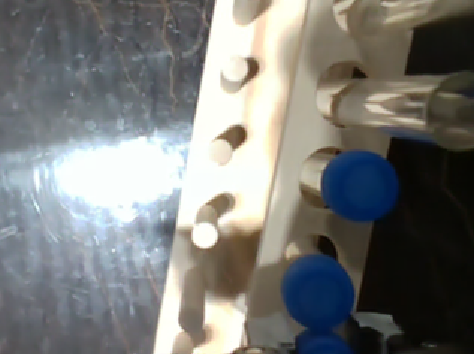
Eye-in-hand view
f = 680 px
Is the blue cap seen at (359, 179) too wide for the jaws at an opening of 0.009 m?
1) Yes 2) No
1
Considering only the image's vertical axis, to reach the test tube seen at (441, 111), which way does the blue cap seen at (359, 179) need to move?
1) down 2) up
2
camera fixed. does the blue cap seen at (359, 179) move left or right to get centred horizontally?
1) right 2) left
2
